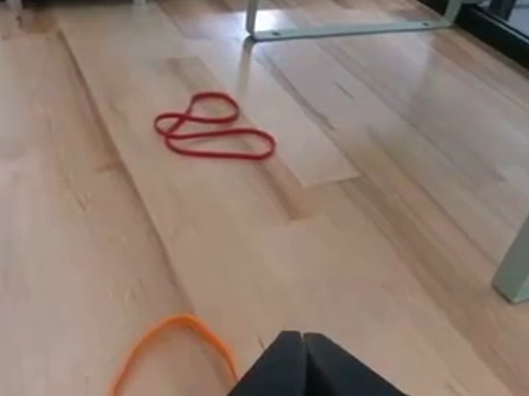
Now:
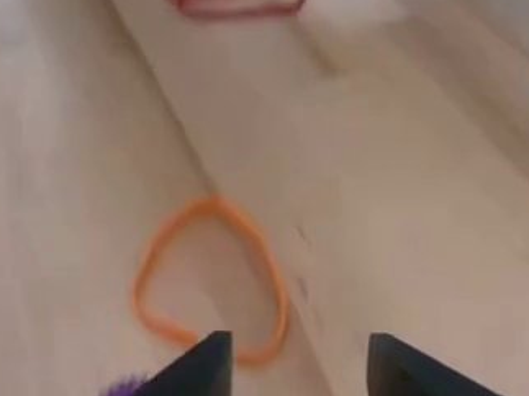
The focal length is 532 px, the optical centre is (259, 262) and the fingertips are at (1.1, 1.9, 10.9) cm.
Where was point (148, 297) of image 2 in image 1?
out of view
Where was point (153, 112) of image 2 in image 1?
[137, 229]
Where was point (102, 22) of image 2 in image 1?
[96, 143]
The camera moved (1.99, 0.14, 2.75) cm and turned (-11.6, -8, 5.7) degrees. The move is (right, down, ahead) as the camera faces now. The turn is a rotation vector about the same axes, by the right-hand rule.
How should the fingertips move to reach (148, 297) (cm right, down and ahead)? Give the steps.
Same point in image 1: out of view, so can't triangulate
Estimated depth ≈ 18.7 cm
Right of the camera = (x − centre x) × depth ÷ focal length = (148 − 259) × 18.7 ÷ 532 = -3.9 cm
Down from the camera = (y − centre y) × depth ÷ focal length = (297 − 262) × 18.7 ÷ 532 = 1.2 cm
Offset = (right, down, depth) − fingertips = (-3.9, 1.2, 18.7) − (1.1, 1.9, 10.9) = (-5.0, -0.7, 7.8) cm
Between the fingers? no
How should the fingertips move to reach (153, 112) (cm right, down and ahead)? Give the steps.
Same point in image 1: (137, 229)
Lens distortion: small
Without the rotation = (137, 229) rotated by (11.6, 8, -5.7) degrees = (203, 129)
Shift in x = 203 − 153 = 50 px
Pixels from centre = 203 − 259 = -56 px
Depth = (focal length × move right − pixels from centre × move ahead) ÷ shift = (532 × 1.99 − (-56) × 2.75) ÷ 50 = (1058.68 − (-154)) ÷ 50 = 1212.68 ÷ 50 = 24.3 cm
Right of the camera = (x − centre x) × depth ÷ focal length = (153 − 259) × 24.3 ÷ 532 = -4.8 cm
Down from the camera = (y − centre y) × depth ÷ focal length = (112 − 262) × 24.3 ÷ 532 = -6.9 cm
Offset = (right, down, depth) − fingertips = (-4.8, -6.9, 24.3) − (1.1, 1.9, 10.9) = (-5.9, -8.8, 13.4) cm
Between the fingers? no
